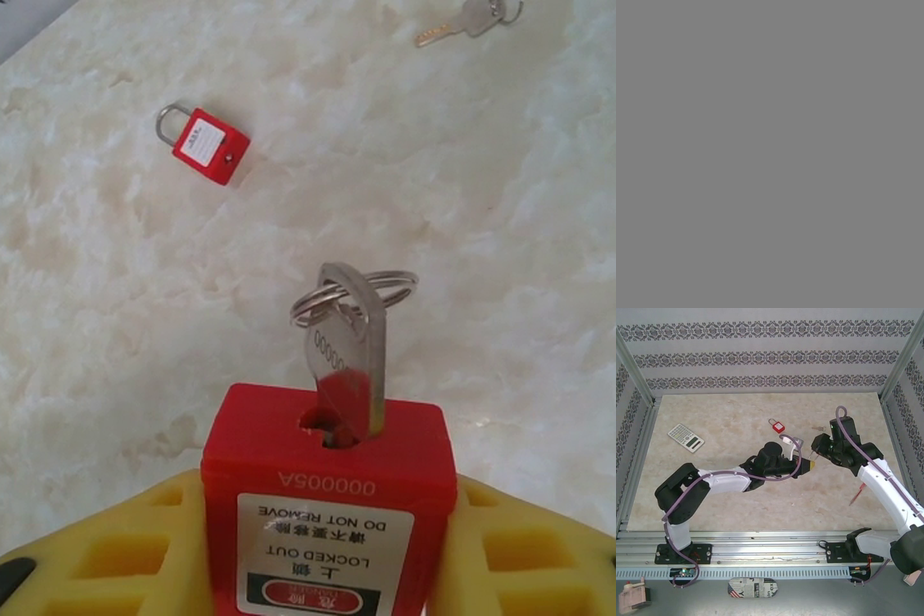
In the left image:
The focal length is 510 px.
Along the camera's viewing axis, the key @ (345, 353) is 8.3 cm out.
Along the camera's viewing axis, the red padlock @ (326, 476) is 7.6 cm out.
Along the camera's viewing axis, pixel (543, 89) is 27.4 cm out.
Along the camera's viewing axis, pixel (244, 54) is 37.7 cm out.
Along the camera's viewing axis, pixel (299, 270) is 33.1 cm out.
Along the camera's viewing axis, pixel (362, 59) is 33.0 cm out.
